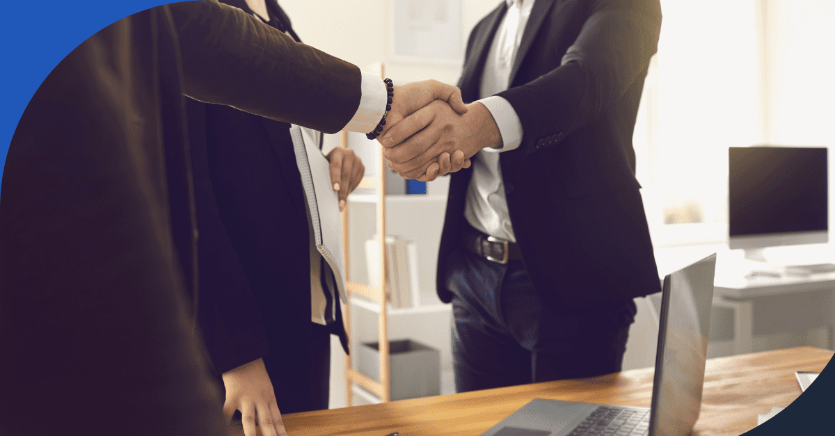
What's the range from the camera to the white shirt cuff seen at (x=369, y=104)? 106.5 cm.
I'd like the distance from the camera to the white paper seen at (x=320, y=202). 121.5 cm.
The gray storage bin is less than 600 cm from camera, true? Yes.
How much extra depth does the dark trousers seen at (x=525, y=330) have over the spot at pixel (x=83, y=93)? 65.8 cm.
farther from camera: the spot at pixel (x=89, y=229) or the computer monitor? The computer monitor.
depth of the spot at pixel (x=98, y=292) 75.0 cm.
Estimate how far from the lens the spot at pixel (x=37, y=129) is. 74.3 cm.
